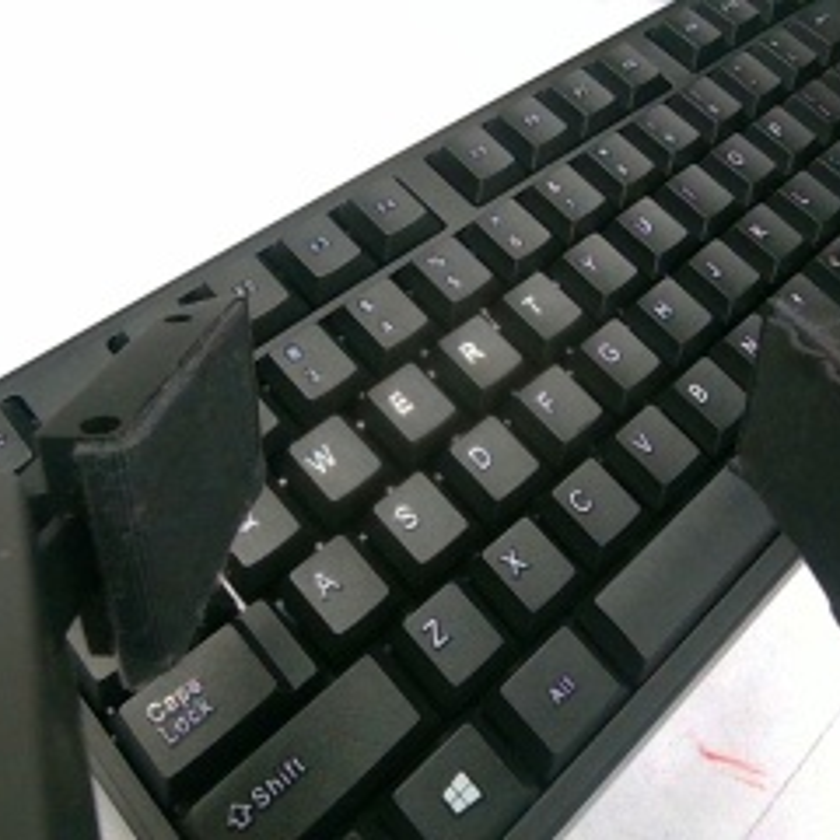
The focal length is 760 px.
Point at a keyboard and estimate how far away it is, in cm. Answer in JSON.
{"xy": [509, 551], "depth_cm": 13.8}
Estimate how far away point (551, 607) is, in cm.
13.6
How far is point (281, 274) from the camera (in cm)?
16.4
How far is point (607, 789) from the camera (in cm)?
14.0
